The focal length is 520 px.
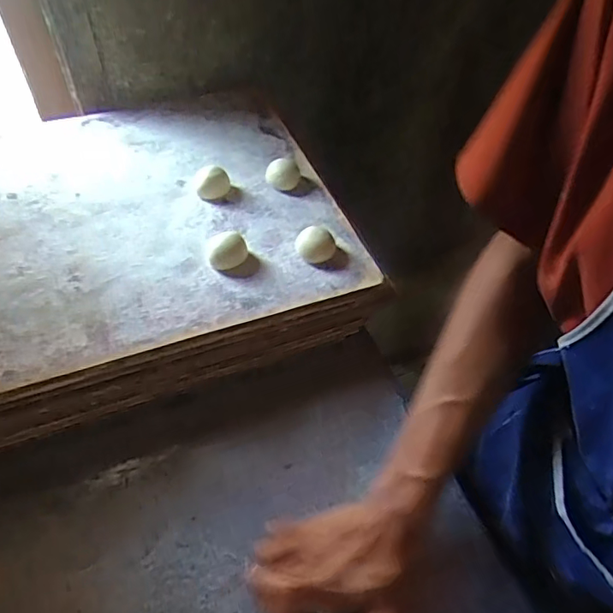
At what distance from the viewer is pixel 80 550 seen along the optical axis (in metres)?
0.446

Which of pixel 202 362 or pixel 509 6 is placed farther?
pixel 509 6

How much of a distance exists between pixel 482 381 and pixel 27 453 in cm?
42.8

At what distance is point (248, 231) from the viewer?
1.934 feet

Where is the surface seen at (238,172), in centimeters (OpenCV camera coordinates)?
(-8.8, -17.3, 66.7)

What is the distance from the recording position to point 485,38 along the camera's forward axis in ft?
3.207

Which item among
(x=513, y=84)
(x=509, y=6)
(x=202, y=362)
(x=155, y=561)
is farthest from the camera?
(x=509, y=6)

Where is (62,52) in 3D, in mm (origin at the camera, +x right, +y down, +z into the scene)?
(-346, -359, 731)

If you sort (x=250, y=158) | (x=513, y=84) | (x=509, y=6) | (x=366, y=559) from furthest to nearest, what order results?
(x=509, y=6) > (x=250, y=158) > (x=366, y=559) > (x=513, y=84)

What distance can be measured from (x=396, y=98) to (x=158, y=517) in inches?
32.48

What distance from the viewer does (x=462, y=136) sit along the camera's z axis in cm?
114.7

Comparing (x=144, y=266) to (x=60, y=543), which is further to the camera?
(x=144, y=266)

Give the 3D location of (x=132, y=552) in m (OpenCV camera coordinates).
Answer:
(-0.150, 0.212, 0.446)

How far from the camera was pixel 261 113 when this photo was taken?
868mm

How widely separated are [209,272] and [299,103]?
1.528 feet

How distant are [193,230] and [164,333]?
151mm

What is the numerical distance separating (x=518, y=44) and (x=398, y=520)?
997 mm

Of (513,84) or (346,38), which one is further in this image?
(346,38)

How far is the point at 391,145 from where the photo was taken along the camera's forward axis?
1047 millimetres

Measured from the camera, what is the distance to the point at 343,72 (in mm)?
883

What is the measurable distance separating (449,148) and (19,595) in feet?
3.593

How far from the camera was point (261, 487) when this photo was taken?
0.485 m

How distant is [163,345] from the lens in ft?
1.598
